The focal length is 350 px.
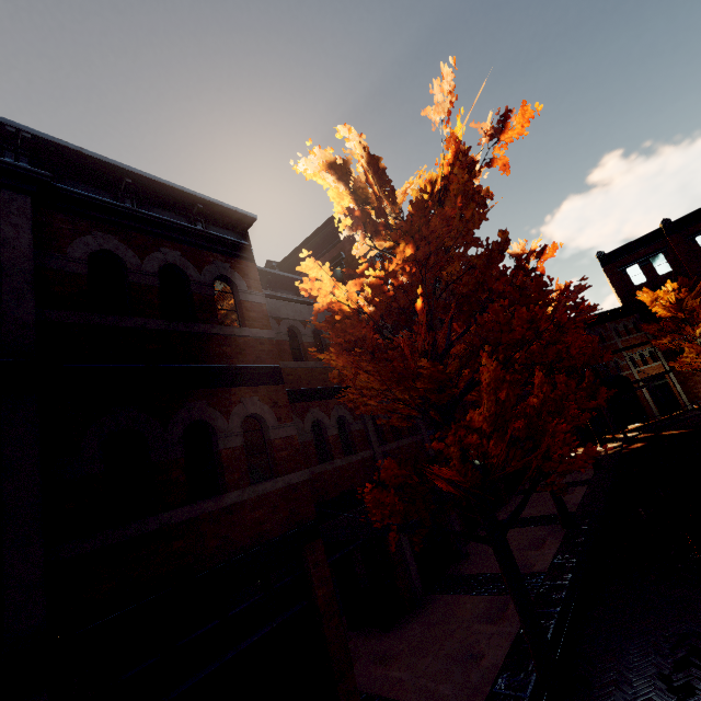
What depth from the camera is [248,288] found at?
724 centimetres

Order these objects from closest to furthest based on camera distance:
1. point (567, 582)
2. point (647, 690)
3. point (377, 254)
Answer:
point (647, 690) → point (567, 582) → point (377, 254)

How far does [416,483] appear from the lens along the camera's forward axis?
23.7 ft

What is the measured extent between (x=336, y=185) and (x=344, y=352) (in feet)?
13.1

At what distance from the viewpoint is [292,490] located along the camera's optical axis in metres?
6.12

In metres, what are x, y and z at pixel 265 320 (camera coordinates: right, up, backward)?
(-1.75, 0.62, -7.25)

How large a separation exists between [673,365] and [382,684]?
33.3 m

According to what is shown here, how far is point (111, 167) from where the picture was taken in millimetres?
5648

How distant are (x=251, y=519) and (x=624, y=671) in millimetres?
6420

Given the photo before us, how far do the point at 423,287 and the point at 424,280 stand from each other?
0.55 meters

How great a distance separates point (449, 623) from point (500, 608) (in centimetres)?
123

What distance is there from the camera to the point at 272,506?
5719mm

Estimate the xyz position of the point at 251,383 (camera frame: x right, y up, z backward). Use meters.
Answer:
(-1.80, -0.61, -6.37)

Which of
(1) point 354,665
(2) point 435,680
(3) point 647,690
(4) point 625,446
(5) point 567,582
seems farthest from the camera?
(4) point 625,446

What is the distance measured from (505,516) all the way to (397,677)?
9.94m

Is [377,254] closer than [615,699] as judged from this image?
No

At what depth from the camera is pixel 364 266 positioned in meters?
8.27

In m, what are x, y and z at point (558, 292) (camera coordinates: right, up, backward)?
(10.57, 2.93, -17.84)

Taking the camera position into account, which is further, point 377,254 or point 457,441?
point 377,254

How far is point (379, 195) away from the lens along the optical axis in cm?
682

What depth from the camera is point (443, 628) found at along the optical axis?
317 inches

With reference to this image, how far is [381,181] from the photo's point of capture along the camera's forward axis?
673 cm

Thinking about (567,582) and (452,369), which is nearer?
(452,369)
